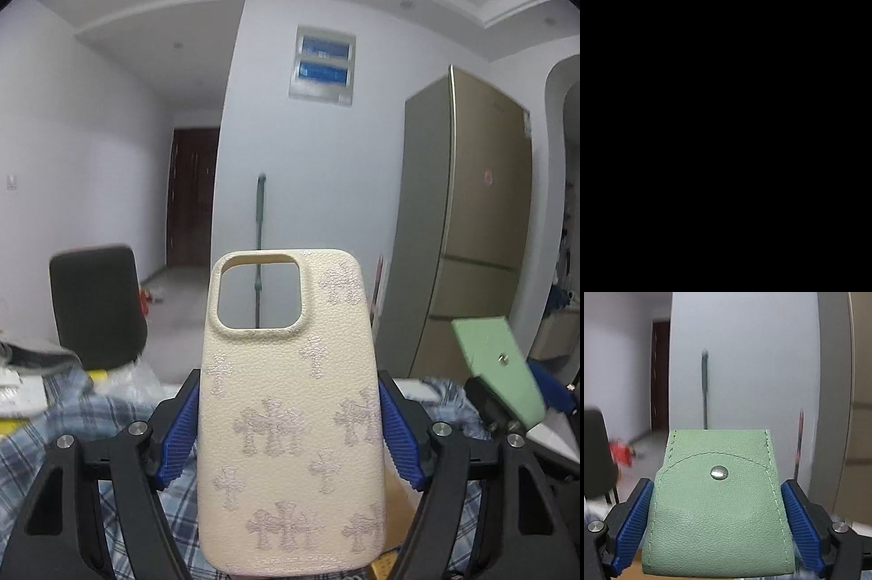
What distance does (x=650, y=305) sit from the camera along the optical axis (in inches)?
139.47

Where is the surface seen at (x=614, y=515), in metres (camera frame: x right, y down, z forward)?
(-0.048, 0.035, 0.082)

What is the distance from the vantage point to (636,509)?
0.295 ft

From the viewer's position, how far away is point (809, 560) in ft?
0.24

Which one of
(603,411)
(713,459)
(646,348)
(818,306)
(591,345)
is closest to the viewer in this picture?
(713,459)

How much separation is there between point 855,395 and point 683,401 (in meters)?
0.99

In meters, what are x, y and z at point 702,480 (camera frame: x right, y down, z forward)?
(-0.014, 0.024, 0.118)

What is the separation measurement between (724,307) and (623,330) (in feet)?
7.59

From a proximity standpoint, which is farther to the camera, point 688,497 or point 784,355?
point 784,355

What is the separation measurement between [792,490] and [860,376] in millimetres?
921

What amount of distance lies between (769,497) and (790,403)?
4.273 feet

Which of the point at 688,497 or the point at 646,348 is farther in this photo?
the point at 646,348

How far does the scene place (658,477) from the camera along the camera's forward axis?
118 millimetres

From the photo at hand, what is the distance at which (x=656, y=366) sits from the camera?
3949 millimetres

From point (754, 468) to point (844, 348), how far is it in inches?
39.88

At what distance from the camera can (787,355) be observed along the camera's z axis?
1275 millimetres

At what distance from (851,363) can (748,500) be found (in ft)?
3.09

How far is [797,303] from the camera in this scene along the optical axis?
1189mm

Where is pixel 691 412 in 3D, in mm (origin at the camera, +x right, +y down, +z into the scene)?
(-231, -146, 1391)

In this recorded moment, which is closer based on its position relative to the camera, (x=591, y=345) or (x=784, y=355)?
(x=784, y=355)

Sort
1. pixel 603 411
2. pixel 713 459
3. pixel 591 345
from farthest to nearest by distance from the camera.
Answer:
pixel 603 411 → pixel 591 345 → pixel 713 459

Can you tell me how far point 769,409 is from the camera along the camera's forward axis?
4.452 feet

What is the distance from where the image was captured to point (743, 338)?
126.9 centimetres
